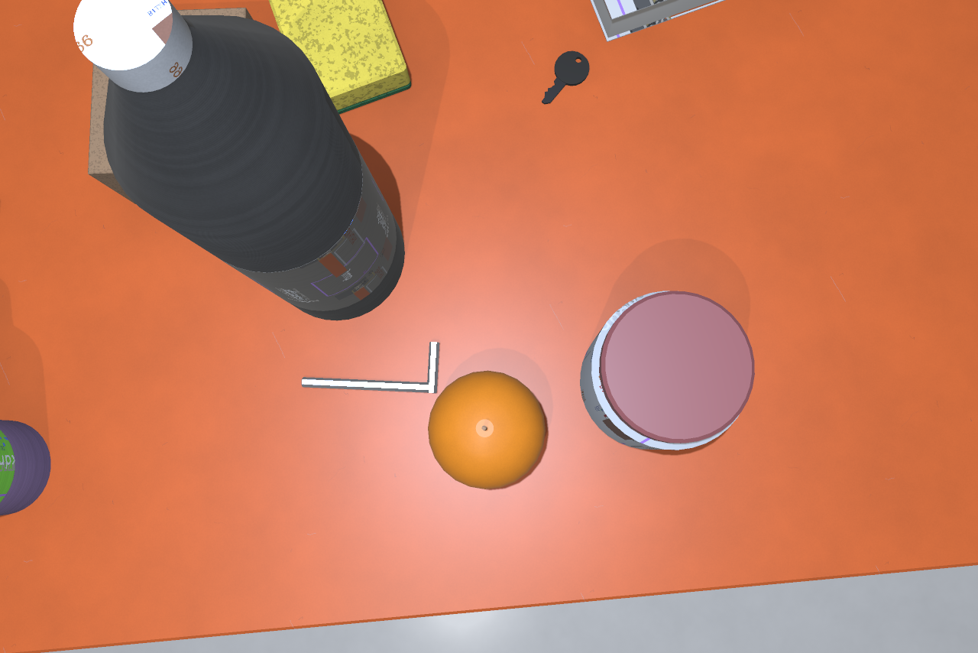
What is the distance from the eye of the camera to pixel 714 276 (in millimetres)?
554

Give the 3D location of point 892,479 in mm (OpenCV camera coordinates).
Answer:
(250, 95, 533)

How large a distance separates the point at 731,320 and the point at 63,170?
1.462 feet

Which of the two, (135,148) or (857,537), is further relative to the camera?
(857,537)

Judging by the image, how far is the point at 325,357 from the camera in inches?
21.86

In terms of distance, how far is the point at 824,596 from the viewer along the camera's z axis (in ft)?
4.061

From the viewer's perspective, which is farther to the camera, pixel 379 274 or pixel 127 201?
pixel 127 201

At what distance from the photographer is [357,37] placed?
1.813ft

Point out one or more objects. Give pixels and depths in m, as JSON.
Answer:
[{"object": "hex key", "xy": [383, 384], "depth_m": 0.546}, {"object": "bottle", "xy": [241, 153], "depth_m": 0.305}]

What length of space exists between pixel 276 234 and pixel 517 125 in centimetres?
26.4

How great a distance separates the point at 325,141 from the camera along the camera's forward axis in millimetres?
333

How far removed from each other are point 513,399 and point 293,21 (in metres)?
0.285

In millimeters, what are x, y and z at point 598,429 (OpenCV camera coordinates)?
(69, 65, 543)

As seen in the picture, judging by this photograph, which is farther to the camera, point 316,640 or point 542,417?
point 316,640

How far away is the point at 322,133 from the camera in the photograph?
0.331 metres

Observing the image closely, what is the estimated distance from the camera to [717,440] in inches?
21.25

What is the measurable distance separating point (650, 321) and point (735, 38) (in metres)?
0.248

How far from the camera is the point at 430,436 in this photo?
0.502 metres
